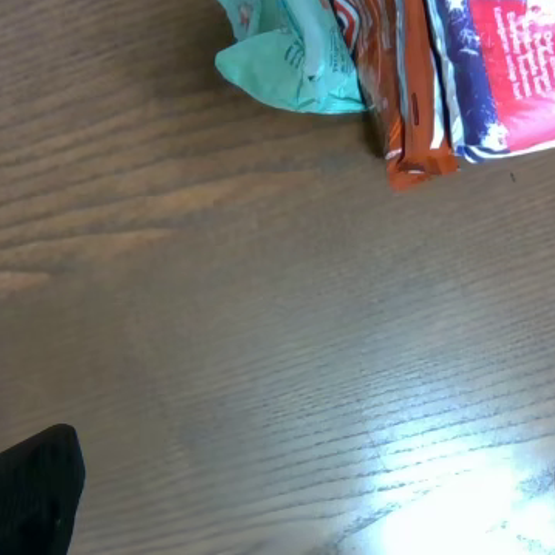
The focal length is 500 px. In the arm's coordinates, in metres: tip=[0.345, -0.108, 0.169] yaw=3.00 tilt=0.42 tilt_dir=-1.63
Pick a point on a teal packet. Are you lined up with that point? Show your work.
Teal packet: at (286, 62)
Going straight down, the gripper lands at: (324, 327)
Offset right in the image ~ -0.018 m
Offset up in the image ~ 0.125 m
Image right, in the arm's axes = (cos(yaw), sin(yaw)) = (cos(3.00), sin(3.00)) = (-0.990, 0.141)
Image up, in the arm's axes = (-sin(yaw), cos(yaw)) = (-0.141, -0.990)
Move = offset right * image right + offset up * image up = -0.018 * (-0.990, 0.141) + 0.125 * (-0.141, -0.990) = (0.000, -0.126) m
Goal = tip + move = (0.345, -0.108) + (0.000, -0.126) = (0.345, -0.234) m
Distance to move = sqrt(0.000**2 + (-0.126)**2) = 0.126 m
Lined up (within 0.02 m)? 0.126 >= 0.02, so no
